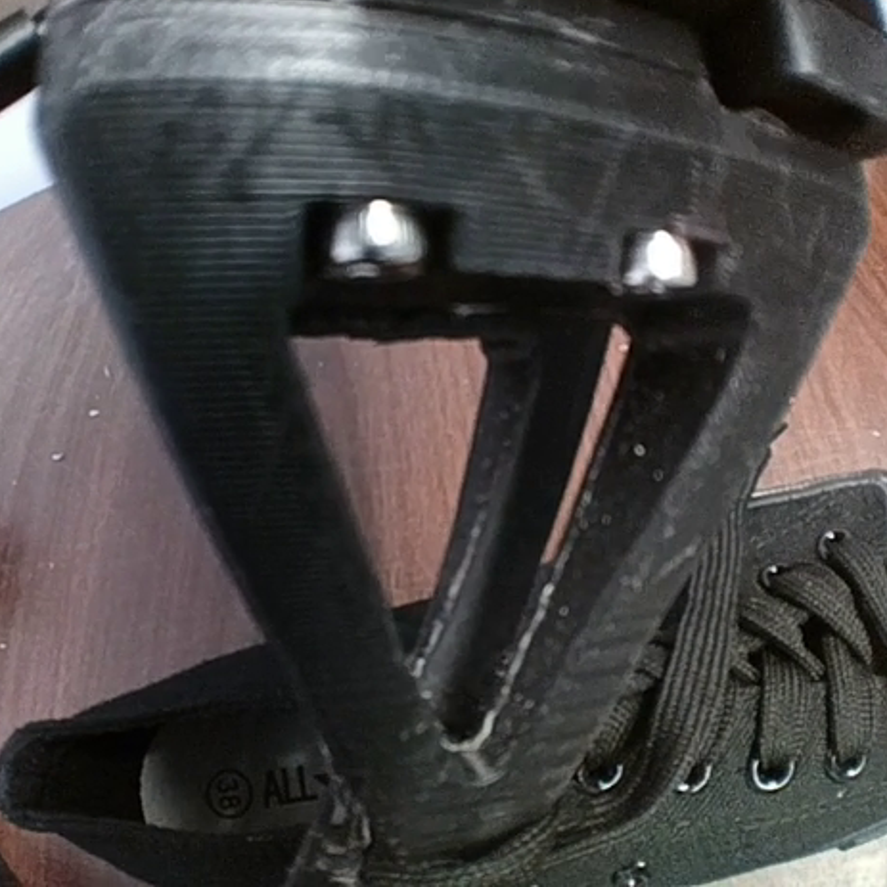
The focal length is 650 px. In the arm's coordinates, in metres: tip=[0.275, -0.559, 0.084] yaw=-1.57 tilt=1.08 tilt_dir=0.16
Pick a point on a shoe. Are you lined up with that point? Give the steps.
Shoe: pixel (832, 734)
Going straight down, the gripper lands at: (462, 805)
Gap right in the picture ≈ 0.080 m
Gap up in the picture ≈ -0.001 m
Picture right, in the arm's axes = (cos(yaw), sin(yaw)) = (cos(-1.57), sin(-1.57)) = (0.001, -1.000)
Picture up, in the arm's axes = (-sin(yaw), cos(yaw)) = (1.000, 0.001)
Move = gap right × picture right + gap up × picture up = 0.080 × (0.001, -1.000) + (-0.001) × (1.000, 0.001) = (-0.001, -0.080) m
Target = tip + move = (0.275, -0.559) + (-0.001, -0.080) = (0.274, -0.639) m
Distance to move = √((-0.001)² + (-0.080)²) = 0.080 m
Lined up (within 0.02 m)? 0.080 ≥ 0.02, so no
